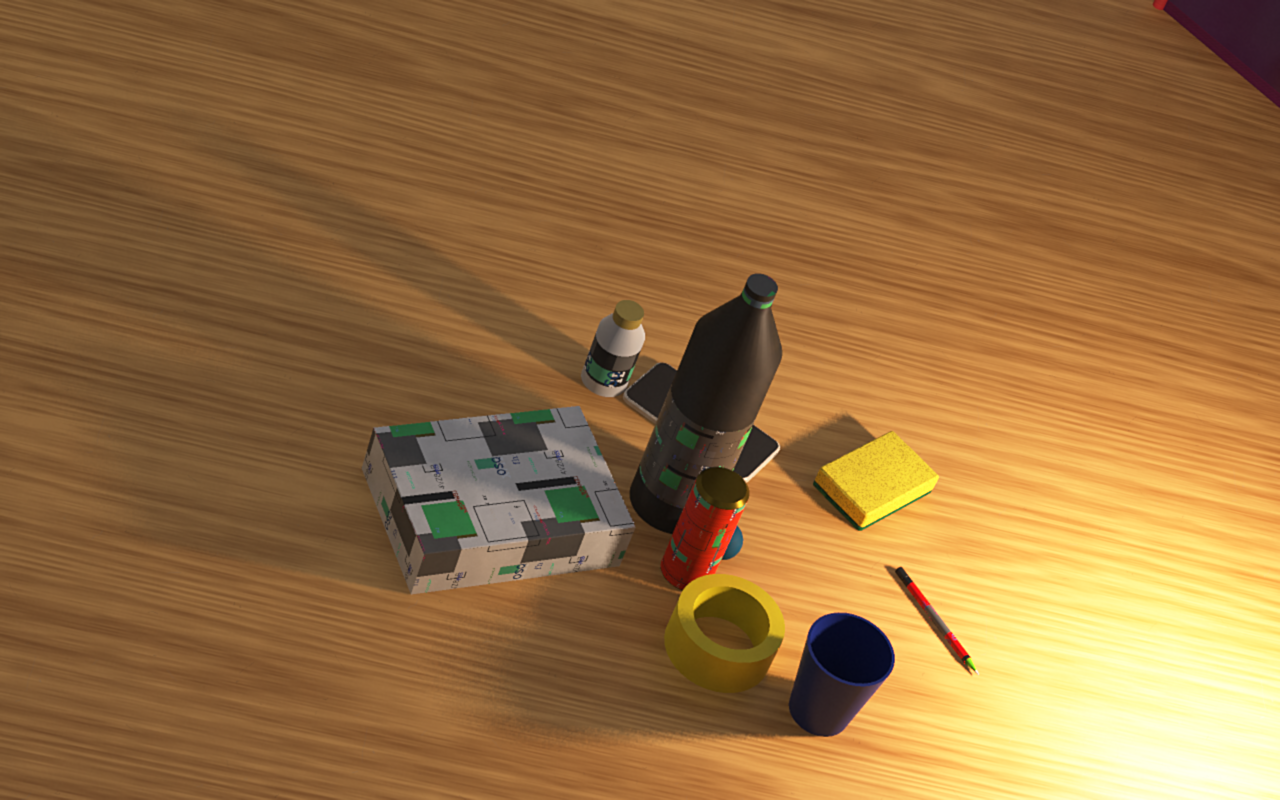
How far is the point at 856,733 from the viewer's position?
8.322 feet

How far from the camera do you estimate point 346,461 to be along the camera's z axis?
102.31 inches

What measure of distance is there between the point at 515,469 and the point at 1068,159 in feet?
3.28

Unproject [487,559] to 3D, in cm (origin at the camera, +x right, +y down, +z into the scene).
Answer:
(-14.4, 15.0, 250.8)

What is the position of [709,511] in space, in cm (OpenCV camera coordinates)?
(6.6, 10.5, 251.5)

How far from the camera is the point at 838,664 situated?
2.54m

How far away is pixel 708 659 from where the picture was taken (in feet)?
8.19

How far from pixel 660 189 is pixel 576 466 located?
1.694 feet

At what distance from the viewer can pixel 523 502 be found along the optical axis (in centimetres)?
254.0

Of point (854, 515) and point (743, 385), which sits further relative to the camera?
point (854, 515)

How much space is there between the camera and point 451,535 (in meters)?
2.49

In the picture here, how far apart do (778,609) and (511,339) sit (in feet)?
1.43

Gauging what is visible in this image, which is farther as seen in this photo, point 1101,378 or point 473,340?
point 1101,378

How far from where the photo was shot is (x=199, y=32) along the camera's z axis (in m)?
2.97

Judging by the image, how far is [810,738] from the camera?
8.259ft

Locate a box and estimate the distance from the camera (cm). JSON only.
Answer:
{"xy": [496, 498], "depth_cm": 253.4}

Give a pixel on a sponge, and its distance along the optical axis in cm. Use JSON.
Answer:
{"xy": [875, 480], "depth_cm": 273.7}

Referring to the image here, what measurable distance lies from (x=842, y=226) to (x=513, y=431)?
61.1 cm

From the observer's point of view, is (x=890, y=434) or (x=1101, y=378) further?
(x=1101, y=378)
